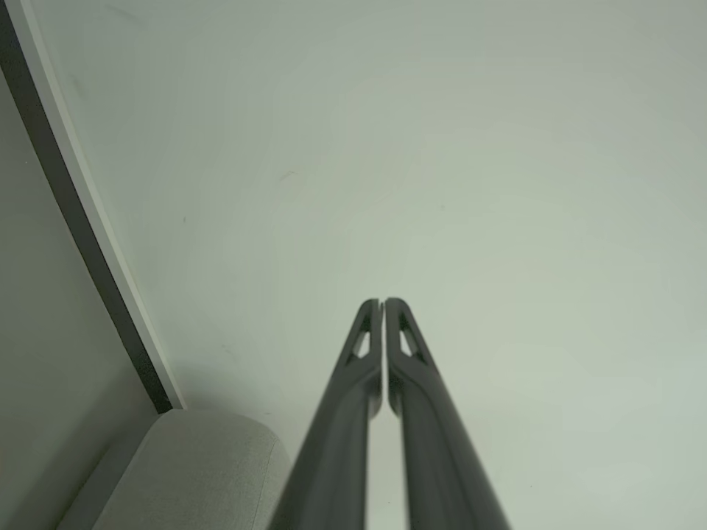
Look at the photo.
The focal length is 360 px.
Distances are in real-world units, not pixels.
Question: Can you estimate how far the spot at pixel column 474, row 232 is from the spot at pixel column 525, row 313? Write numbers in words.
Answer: twenty-one centimetres

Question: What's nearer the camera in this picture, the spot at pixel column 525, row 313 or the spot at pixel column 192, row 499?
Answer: the spot at pixel column 192, row 499

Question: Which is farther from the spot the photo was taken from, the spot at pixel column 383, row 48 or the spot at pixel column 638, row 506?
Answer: the spot at pixel column 638, row 506

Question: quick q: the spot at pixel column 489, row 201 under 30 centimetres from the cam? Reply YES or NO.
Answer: NO

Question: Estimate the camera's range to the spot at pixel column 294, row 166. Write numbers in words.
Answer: fifty-six centimetres

